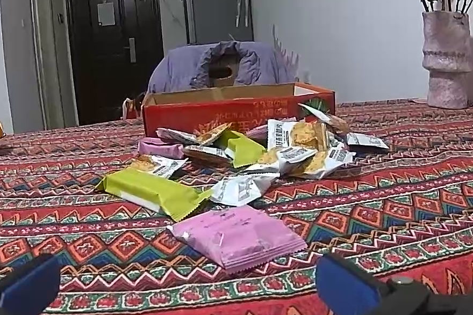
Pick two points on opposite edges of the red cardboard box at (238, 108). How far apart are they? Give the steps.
True size: about 32.4 cm
Edge pixels: (143, 114), (335, 103)
Size in the image = sqrt((335 - 143)^2 + (114 - 103)^2) = 192 px
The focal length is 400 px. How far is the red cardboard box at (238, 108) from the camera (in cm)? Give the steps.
Distance from the camera = focal length * true size / size in the image = 400 * 32.4 / 192 = 67.5 cm
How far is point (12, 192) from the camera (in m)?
0.481
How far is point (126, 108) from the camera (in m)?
2.104
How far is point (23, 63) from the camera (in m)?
3.190
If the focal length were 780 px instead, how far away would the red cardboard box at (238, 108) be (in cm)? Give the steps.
Distance from the camera = focal length * true size / size in the image = 780 * 32.4 / 192 = 131.6 cm
